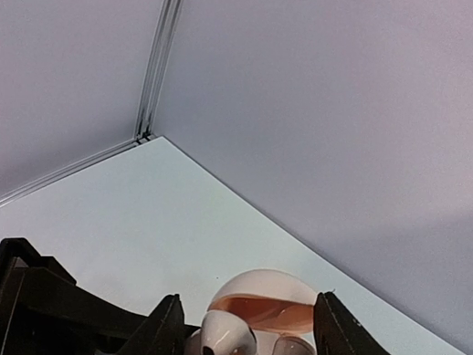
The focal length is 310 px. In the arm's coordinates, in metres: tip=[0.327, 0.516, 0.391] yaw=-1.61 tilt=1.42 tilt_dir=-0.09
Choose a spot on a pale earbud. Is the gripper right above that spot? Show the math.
Pale earbud: pixel (226, 334)
Going straight down, the gripper lands at: (242, 317)
Gap right in the image ≈ -0.008 m
Gap up in the image ≈ -0.010 m
Image right, in the arm's axes = (cos(yaw), sin(yaw)) = (cos(-1.61), sin(-1.61)) = (-0.039, -0.999)
Image up, in the arm's axes = (-sin(yaw), cos(yaw)) = (0.999, -0.039)
Move = gap right × image right + gap up × image up = -0.008 × (-0.039, -0.999) + (-0.010) × (0.999, -0.039) = (-0.010, 0.008) m
Goal = tip + move = (0.327, 0.516) + (-0.010, 0.008) = (0.317, 0.524) m
Length of the move = √((-0.010)² + 0.008²) = 0.013 m
Lined up (within 0.02 m)? 0.013 < 0.02, so yes
